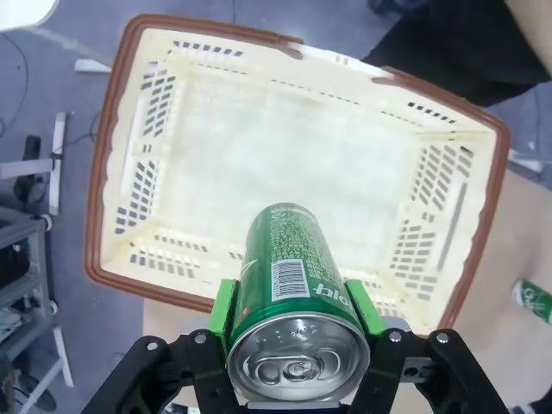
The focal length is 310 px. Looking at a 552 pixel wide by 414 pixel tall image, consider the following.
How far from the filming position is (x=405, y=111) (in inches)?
13.38

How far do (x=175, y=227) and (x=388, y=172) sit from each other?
0.335 metres

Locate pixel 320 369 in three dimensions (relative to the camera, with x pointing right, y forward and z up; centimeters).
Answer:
(1.6, 9.8, -5.4)

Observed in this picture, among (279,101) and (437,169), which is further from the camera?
(279,101)

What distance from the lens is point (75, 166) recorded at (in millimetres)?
1277

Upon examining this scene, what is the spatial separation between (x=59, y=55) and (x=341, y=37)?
1387 mm

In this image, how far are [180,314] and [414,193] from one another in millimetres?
419

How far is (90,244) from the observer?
0.254 meters

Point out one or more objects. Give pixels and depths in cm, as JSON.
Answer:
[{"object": "green can", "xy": [289, 259], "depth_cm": 13.0}]

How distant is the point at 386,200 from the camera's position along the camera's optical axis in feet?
1.521

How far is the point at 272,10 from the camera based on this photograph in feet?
3.920

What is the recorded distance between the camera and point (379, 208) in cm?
46.6

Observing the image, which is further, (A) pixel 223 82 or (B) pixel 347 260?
(B) pixel 347 260

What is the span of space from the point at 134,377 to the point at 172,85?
0.372m

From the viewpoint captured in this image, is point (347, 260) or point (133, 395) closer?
point (133, 395)

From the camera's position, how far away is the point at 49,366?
1468 millimetres

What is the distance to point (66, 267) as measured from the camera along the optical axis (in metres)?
1.368

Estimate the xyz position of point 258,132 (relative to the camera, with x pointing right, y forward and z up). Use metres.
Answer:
(-0.024, 0.439, 0.115)
